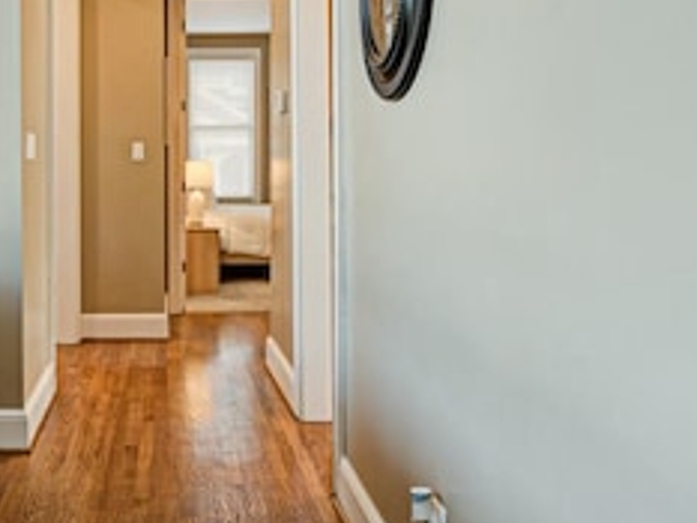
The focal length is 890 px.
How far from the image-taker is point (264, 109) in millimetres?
9471

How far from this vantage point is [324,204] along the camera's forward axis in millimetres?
3685

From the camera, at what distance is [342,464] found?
280cm

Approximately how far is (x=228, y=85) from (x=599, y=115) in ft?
29.0

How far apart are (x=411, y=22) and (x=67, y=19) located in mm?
3416

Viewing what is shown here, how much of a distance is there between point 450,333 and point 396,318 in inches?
15.5

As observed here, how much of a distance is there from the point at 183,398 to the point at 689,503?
10.4ft

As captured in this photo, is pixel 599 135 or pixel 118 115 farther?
pixel 118 115

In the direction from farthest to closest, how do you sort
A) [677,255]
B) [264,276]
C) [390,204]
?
[264,276] → [390,204] → [677,255]

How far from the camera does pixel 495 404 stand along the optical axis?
1.60 meters

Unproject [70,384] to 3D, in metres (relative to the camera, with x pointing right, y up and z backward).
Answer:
(-1.33, -0.59, -4.16)

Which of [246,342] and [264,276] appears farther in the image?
[264,276]

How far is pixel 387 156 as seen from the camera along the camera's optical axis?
87.2 inches

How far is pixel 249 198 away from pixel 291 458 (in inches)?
264

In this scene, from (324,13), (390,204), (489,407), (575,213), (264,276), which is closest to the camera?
(575,213)

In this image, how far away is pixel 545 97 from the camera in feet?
4.43

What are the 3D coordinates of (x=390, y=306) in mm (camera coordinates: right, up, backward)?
(86, -101, -2231)

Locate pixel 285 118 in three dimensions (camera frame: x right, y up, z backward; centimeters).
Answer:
(-30, 66, -406)

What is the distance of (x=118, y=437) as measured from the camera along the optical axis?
3.42 m

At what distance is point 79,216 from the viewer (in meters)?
5.03

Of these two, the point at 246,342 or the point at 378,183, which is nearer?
the point at 378,183

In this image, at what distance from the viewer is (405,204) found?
2090mm

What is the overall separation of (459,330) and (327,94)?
2.04 metres
